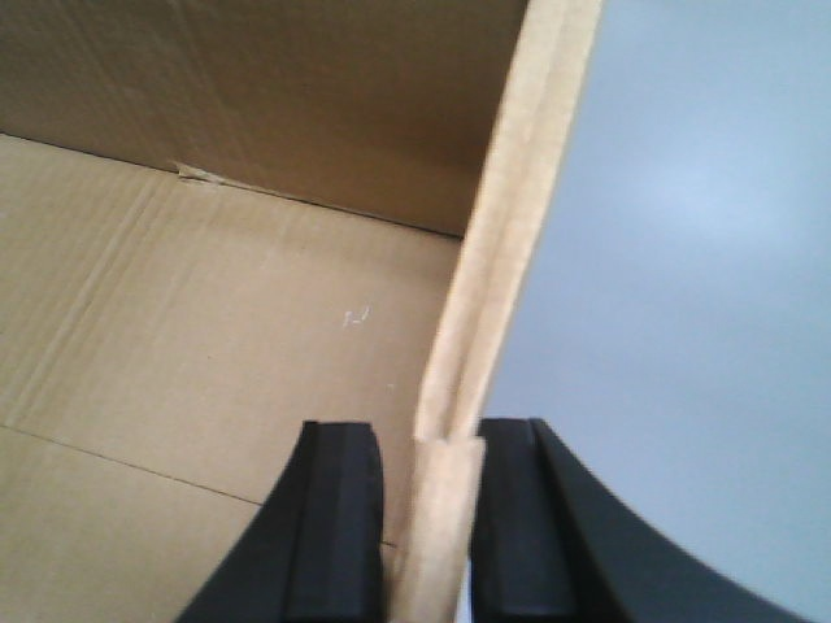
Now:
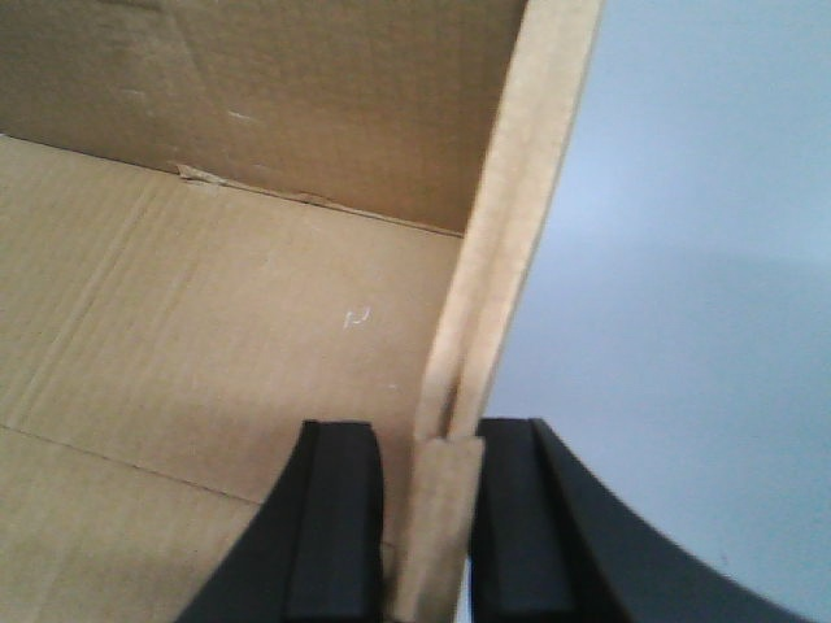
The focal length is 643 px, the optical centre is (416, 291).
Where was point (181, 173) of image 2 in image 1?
[179, 172]
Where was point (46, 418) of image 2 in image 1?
[43, 418]
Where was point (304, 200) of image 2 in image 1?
[303, 199]
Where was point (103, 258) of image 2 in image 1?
[101, 258]
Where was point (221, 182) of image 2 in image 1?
[220, 181]
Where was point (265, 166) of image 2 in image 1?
[264, 165]
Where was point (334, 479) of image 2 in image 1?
on the gripper
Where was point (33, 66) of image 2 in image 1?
[31, 64]
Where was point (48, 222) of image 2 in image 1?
[46, 221]
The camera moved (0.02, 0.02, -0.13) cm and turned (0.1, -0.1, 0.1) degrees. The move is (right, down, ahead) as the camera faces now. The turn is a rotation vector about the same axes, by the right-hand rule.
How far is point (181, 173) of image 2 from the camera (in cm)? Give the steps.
Same point in image 1: (179, 172)
Lens distortion: small
Without the rotation = (179, 172) rotated by (-0.1, 0.1, -0.1) degrees = (180, 174)
Disparity in x = 180 - 181 = -1 px, too small to triangulate
Depth ≈ 33.9 cm
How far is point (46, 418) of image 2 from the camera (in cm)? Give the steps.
Same point in image 1: (43, 418)
Lens distortion: small
Without the rotation = (43, 418) rotated by (-0.1, 0.1, -0.1) degrees = (45, 420)
Disparity in y = 420 - 418 = 2 px, too small to triangulate
Depth ≈ 29.5 cm
